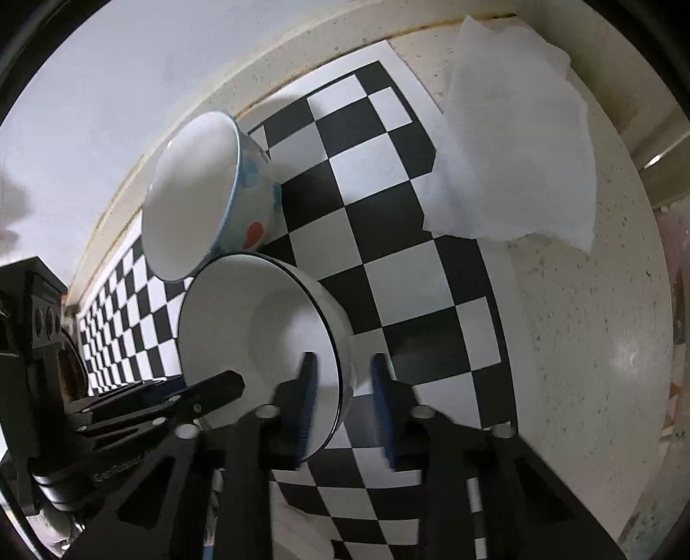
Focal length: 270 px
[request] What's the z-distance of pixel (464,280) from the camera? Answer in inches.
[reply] 5.1
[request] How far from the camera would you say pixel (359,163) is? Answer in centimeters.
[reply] 15.3
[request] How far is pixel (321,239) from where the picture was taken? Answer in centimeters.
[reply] 16.1
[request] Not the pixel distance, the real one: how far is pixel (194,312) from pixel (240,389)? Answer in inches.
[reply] 2.2
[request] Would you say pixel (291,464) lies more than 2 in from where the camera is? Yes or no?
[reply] yes
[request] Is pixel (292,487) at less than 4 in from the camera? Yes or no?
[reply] no
